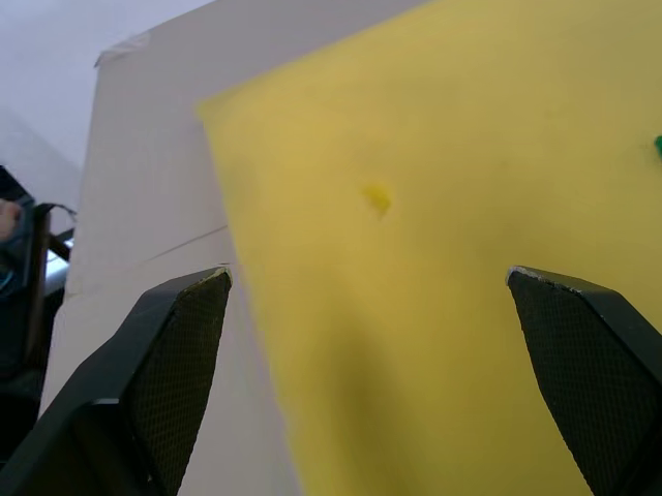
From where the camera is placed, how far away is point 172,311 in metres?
0.069

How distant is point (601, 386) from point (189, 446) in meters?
0.072

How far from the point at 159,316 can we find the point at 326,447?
0.083 metres

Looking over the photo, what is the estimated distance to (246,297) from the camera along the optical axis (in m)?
0.182

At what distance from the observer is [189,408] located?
0.238 ft

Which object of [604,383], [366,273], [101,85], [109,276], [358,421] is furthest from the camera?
[101,85]

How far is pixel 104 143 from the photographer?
0.347 m

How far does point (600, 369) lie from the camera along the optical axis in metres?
0.066

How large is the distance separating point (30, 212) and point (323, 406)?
0.865 m

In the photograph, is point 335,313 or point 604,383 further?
point 335,313

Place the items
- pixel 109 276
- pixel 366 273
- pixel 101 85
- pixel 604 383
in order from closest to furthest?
pixel 604 383
pixel 366 273
pixel 109 276
pixel 101 85

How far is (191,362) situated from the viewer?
0.243 feet

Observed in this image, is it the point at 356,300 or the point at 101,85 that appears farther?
the point at 101,85

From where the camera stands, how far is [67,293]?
0.798 feet

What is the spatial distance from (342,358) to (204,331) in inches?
2.91

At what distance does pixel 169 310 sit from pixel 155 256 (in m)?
0.178

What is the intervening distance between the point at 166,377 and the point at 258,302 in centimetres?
10.9

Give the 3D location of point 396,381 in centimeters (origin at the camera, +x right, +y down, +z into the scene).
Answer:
(2.3, 4.5, 13.2)

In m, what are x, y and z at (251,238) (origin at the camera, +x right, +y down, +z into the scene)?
(-0.037, -0.003, 0.201)

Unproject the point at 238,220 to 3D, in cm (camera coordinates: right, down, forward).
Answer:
(-4.6, -1.3, 21.3)

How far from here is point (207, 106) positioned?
0.992ft

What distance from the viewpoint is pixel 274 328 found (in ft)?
0.528

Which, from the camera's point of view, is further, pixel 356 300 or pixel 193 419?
pixel 356 300
